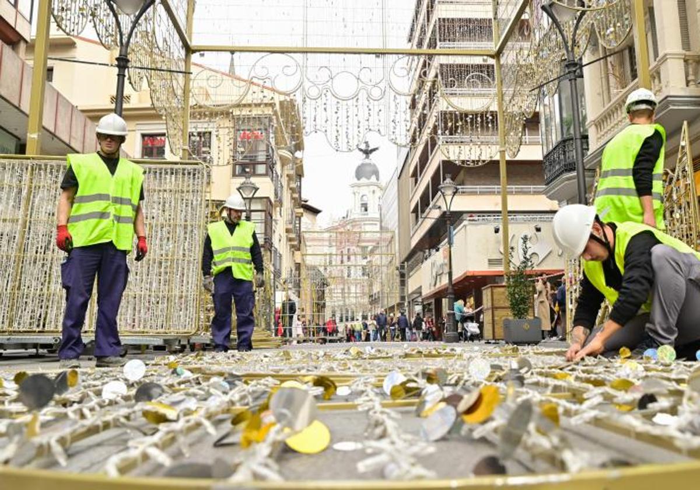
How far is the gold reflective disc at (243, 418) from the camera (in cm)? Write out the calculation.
Edge pixels: (230, 423), (251, 411)
Physical size ≈ 5.7 cm
Apparent size = √((251 − 230)² + (423 − 411)²) = 24 px
Focal length ≈ 560 px
Distance = focal length × physical size ÷ apparent size = 560 × 5.7 ÷ 24 = 133.0 cm
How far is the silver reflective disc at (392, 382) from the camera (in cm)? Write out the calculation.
Edge pixels: (383, 391), (402, 374)
Physical size ≈ 9.3 cm
Apparent size = √((402 − 383)² + (391 − 374)²) = 25 px
Distance = focal length × physical size ÷ apparent size = 560 × 9.3 ÷ 25 = 208.3 cm
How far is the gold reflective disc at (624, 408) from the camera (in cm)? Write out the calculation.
Edge pixels: (615, 406), (634, 408)
Physical size ≈ 5.3 cm
Apparent size = √((634 − 615)² + (408 − 406)²) = 19 px
Distance = focal length × physical size ÷ apparent size = 560 × 5.3 ÷ 19 = 156.2 cm
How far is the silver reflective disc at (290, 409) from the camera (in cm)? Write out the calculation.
Edge pixels: (268, 408), (316, 408)
Physical size ≈ 9.9 cm
Apparent size = 316 − 268 = 48 px
Distance = focal length × physical size ÷ apparent size = 560 × 9.9 ÷ 48 = 115.5 cm
